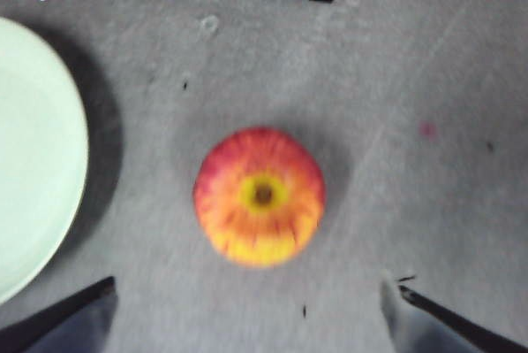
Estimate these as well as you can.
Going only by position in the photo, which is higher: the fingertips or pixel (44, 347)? the fingertips
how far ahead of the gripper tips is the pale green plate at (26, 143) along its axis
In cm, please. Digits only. 15.9
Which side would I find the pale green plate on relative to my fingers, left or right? left
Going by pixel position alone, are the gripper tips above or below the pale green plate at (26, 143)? below
